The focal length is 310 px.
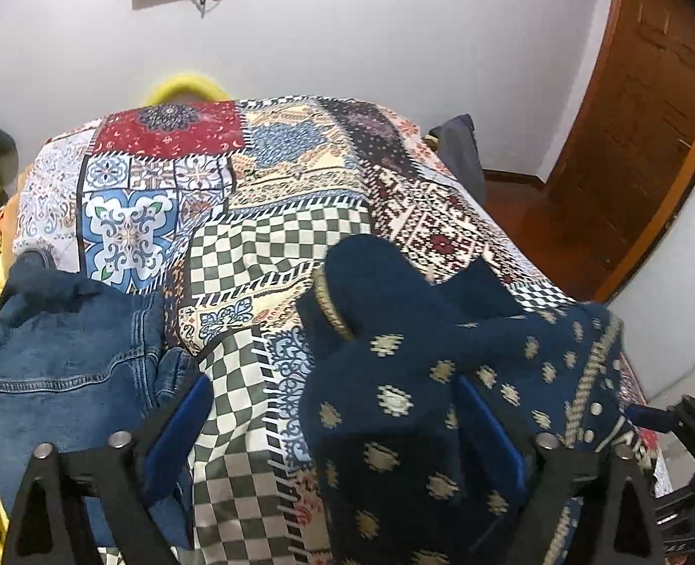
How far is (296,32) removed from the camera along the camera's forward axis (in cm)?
85.8

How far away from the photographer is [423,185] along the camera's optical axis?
464 mm

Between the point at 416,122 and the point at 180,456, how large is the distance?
5.016 feet

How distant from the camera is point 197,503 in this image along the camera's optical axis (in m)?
0.129

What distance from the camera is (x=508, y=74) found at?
46.08 inches

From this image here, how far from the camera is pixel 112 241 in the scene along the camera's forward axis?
285 millimetres

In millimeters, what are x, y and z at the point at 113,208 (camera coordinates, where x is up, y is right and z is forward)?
(90, -275, 284)

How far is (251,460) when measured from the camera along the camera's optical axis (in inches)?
5.97

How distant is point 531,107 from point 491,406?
1.935 metres

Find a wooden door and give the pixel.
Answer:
[635,165]

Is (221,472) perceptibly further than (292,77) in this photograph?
No

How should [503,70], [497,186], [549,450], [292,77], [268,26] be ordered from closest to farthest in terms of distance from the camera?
[549,450], [268,26], [292,77], [503,70], [497,186]

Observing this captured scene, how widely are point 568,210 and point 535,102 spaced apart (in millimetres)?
711

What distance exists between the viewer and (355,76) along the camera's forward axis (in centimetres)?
106.9

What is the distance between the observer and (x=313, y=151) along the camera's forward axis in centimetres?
38.3

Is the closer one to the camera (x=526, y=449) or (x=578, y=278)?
(x=526, y=449)

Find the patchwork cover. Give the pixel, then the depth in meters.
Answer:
(240, 201), 0.341 meters

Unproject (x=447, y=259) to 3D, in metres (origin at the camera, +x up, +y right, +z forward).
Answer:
(0.030, 0.130, 0.390)

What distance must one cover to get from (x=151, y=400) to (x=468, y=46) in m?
1.599
